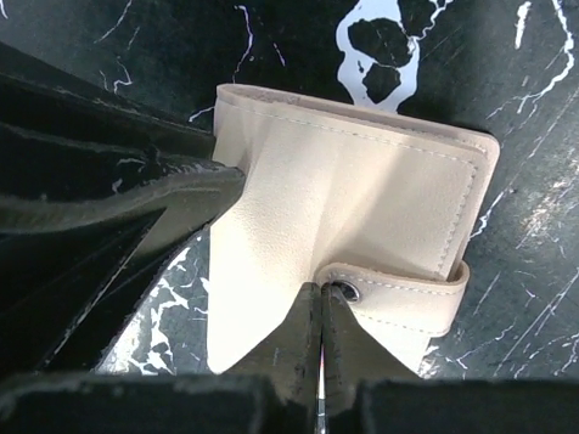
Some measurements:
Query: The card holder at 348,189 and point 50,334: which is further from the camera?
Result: The card holder at 348,189 sits farther back.
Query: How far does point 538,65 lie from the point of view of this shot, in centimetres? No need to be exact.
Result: Roughly 12 centimetres.
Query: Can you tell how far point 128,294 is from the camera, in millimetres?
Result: Somewhere near 117 millimetres.
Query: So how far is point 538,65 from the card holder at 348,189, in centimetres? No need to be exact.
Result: Around 6 centimetres, point to point.
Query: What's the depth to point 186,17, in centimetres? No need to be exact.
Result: I'd say 13 centimetres.
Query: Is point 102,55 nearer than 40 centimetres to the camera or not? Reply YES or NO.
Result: YES
